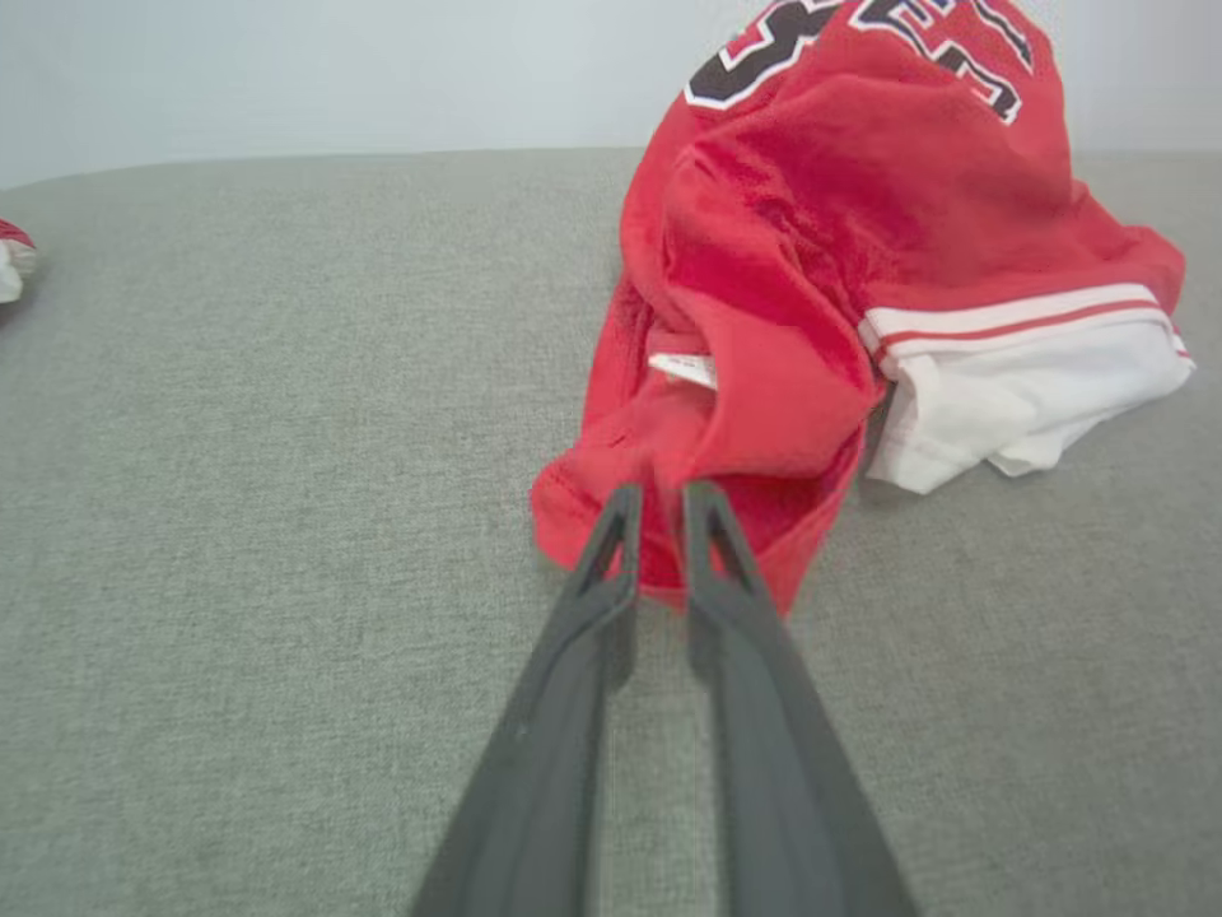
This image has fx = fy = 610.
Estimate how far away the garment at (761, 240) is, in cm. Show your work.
Actual span ≈ 15.6 cm
Endpoints: (676, 99), (916, 494)
Span in pixels = √((916 − 676)² + (494 − 99)²) = 462 px
Depth = focal length × actual span / span in pixels = 610 × 15.6 / 462 = 20.6 cm
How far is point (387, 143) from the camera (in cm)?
49.6
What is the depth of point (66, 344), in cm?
22.6
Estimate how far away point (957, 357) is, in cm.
19.0
